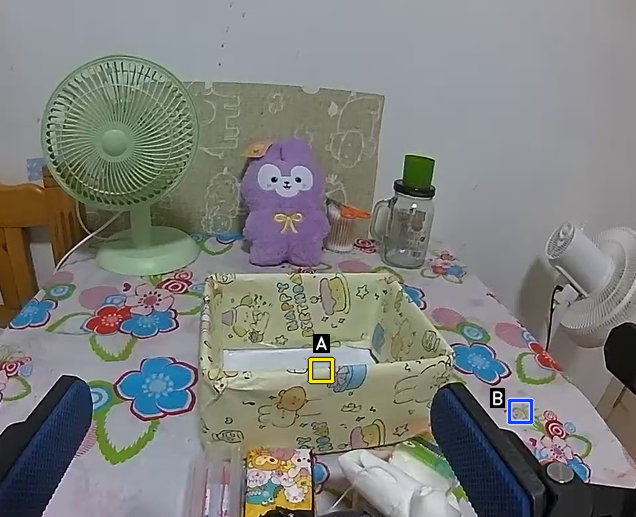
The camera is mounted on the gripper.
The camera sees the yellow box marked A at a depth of 27.4 cm.
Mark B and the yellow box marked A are 25.8 cm apart.
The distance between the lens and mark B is 38.2 cm.
